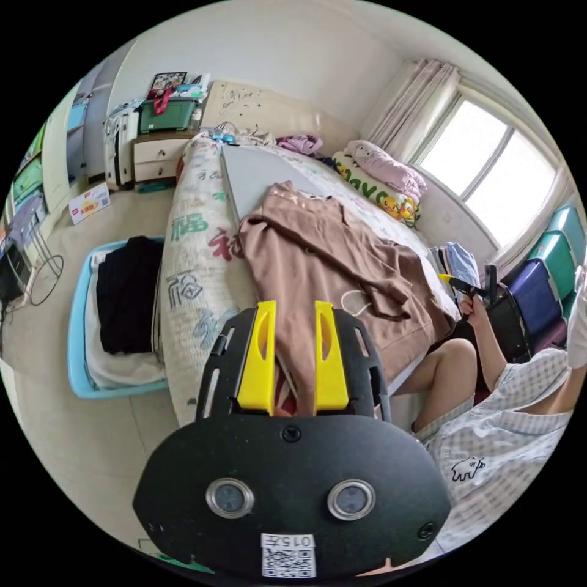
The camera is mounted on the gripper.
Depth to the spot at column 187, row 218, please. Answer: ~45.8 cm.
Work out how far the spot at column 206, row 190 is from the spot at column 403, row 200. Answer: ~189.9 cm.
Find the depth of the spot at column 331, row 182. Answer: ~140.2 cm.
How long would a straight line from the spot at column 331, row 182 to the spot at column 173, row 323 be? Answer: ~170.4 cm.
